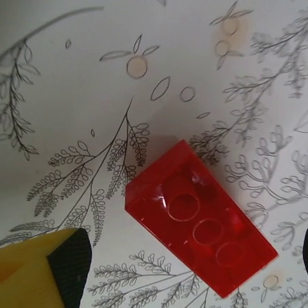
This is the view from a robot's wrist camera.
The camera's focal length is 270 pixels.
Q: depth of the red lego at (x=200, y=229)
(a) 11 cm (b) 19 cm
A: a
